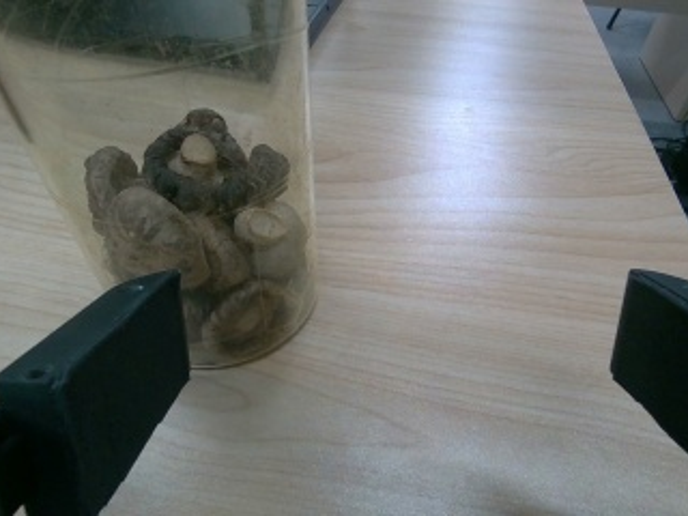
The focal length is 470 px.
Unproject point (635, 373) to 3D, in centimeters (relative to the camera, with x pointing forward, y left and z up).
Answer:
(8.6, -5.5, -2.2)

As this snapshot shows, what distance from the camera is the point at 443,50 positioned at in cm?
30.8

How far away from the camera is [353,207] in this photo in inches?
7.60

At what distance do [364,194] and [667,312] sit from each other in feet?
0.44

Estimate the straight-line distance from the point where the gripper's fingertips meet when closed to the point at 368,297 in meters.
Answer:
0.05

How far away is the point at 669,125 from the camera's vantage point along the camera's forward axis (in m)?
1.55

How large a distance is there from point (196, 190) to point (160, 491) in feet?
0.25

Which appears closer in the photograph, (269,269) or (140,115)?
(140,115)

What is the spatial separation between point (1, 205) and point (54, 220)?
0.03 meters

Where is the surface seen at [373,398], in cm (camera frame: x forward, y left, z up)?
(13.4, -0.8, -4.0)

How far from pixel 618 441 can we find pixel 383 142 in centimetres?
15.8

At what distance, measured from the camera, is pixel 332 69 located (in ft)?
0.93

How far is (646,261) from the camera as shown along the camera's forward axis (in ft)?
0.56

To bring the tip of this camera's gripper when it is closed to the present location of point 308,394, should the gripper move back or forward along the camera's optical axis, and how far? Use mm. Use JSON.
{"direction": "forward", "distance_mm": 23}

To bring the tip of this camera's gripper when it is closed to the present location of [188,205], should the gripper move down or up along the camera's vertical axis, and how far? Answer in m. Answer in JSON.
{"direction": "up", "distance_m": 0.018}

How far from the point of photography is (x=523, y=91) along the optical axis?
26.7 centimetres

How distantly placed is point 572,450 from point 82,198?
0.443 ft

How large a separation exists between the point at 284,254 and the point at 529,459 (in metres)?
0.09

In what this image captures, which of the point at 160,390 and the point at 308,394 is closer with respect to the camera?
the point at 160,390

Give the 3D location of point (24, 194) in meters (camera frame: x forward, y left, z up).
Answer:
(0.197, 0.132, 0.026)

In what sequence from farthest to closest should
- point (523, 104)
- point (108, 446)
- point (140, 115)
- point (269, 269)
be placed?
point (523, 104) → point (269, 269) → point (140, 115) → point (108, 446)

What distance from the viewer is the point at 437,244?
0.585 feet

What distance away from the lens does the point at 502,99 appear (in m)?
0.26

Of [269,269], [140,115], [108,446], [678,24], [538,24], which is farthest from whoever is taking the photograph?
[678,24]

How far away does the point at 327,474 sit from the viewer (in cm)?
11.9

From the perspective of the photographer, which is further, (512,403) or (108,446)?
(512,403)

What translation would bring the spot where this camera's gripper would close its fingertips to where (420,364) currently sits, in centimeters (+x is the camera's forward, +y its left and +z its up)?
(2.9, -1.0, -2.6)
